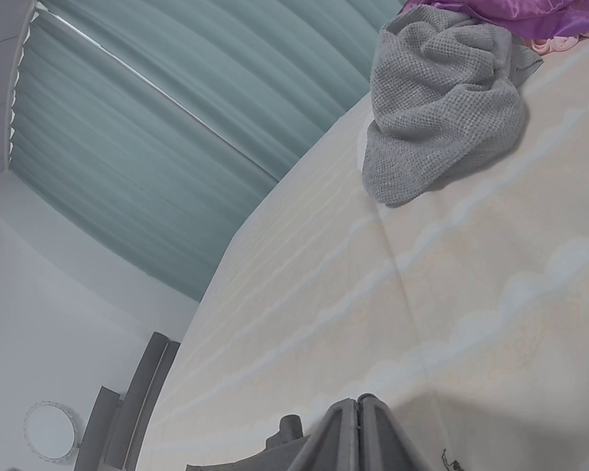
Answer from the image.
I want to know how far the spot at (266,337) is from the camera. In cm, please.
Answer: 27.6 centimetres.
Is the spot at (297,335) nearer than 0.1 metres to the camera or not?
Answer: No.
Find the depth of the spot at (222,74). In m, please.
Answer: 1.302 metres.
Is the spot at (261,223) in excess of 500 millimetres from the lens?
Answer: Yes.
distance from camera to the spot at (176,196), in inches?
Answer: 71.7 inches.
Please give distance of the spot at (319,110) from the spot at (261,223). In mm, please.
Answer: 844 millimetres.
